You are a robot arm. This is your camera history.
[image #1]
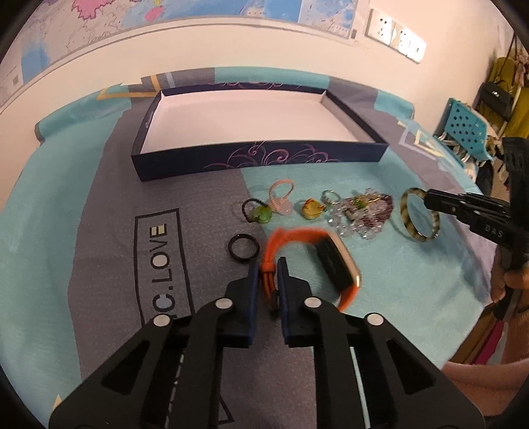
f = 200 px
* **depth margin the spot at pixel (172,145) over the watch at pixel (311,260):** 59 millimetres
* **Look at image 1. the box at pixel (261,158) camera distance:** 193 millimetres
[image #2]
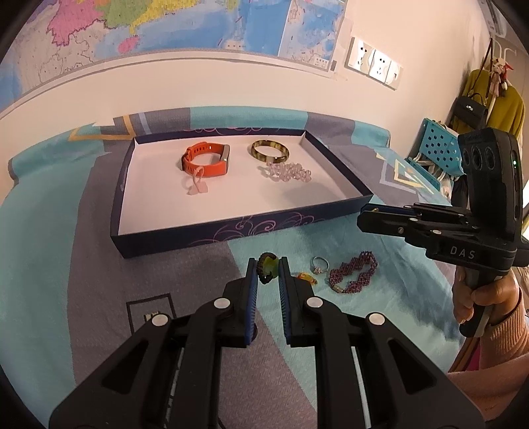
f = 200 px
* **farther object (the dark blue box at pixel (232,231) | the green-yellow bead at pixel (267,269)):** the dark blue box
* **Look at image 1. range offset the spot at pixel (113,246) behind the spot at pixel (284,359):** 26 millimetres
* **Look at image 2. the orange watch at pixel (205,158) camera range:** 269 millimetres
